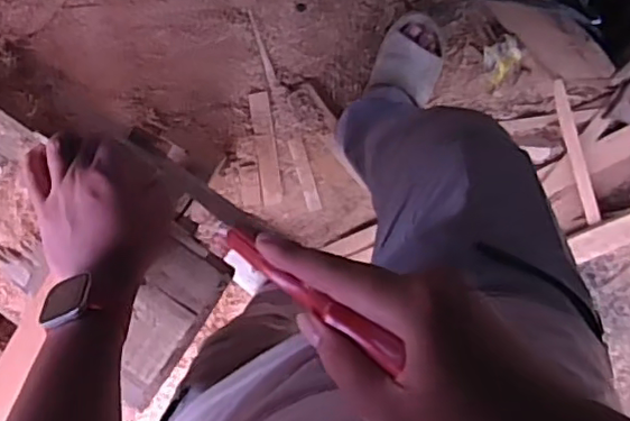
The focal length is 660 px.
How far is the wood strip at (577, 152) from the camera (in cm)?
128.6
